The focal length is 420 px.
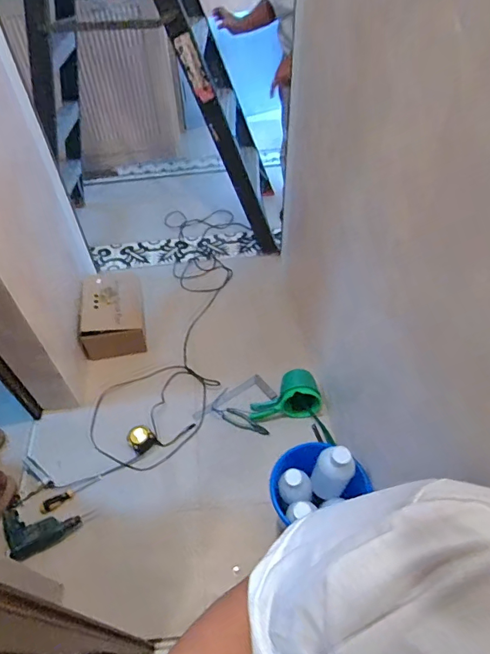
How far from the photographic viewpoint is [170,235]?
2269mm

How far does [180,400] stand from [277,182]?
1366 millimetres

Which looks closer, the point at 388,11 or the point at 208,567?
the point at 388,11

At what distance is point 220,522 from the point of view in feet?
4.35

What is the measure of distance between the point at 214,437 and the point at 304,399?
345 mm

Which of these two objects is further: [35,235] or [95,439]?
[95,439]

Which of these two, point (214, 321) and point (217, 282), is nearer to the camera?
point (214, 321)

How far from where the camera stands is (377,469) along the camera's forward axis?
108.1 cm

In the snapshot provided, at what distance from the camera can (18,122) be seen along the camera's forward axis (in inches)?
53.53

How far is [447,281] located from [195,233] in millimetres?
1740

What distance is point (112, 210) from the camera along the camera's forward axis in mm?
2377

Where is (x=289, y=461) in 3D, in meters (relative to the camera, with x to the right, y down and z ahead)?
(0.122, 0.381, 1.184)

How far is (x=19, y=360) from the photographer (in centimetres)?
133.3

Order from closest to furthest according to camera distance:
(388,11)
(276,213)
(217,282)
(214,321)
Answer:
1. (388,11)
2. (214,321)
3. (217,282)
4. (276,213)

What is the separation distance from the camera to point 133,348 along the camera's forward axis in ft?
5.48

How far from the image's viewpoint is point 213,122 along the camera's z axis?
1770 millimetres

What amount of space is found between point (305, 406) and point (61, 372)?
2.801 ft

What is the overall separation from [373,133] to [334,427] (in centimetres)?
89.4

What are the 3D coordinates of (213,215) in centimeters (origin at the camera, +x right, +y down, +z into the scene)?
(-18.1, -61.0, 239.2)

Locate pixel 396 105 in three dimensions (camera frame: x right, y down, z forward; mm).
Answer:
(257, -379, 772)

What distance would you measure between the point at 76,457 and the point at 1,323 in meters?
0.52

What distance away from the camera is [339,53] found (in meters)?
1.02

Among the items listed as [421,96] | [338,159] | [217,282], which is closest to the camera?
[421,96]
